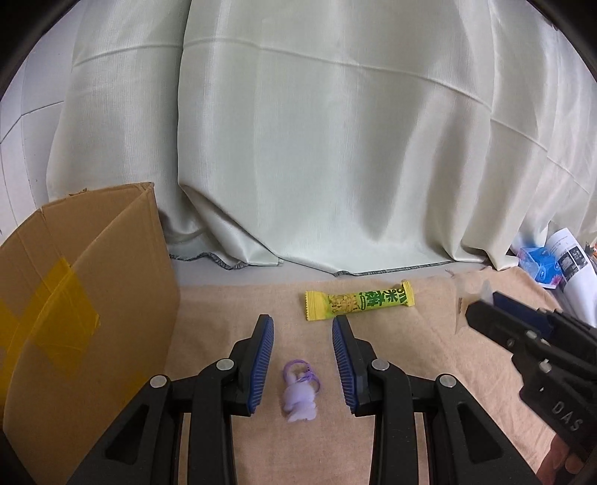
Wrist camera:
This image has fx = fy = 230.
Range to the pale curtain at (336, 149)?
Approximately 27.9 cm.
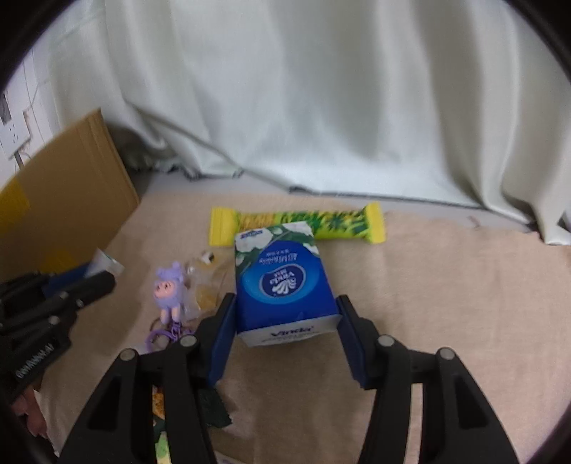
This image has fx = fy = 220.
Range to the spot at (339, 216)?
Approximately 17.1 cm.
